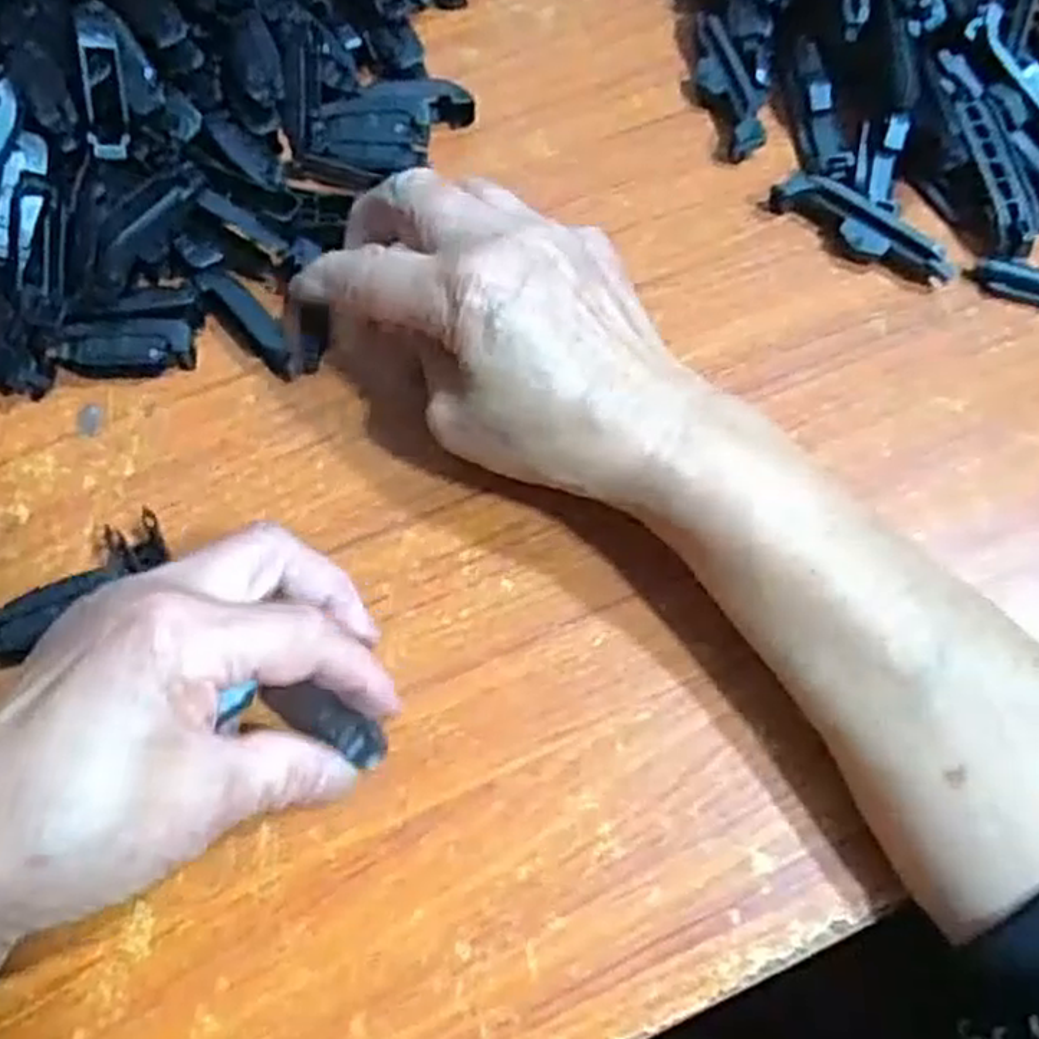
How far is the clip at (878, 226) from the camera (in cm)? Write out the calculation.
Edges: (780, 182), (952, 278)
True span ≈ 7.9 cm
Span in the image = √((952 - 780)² + (278 - 182)²) = 197 px
Focal length ≈ 1010 px
Distance from the camera = focal length · true span / span in the image = 1010 · 7.9 / 197 = 40.5 cm
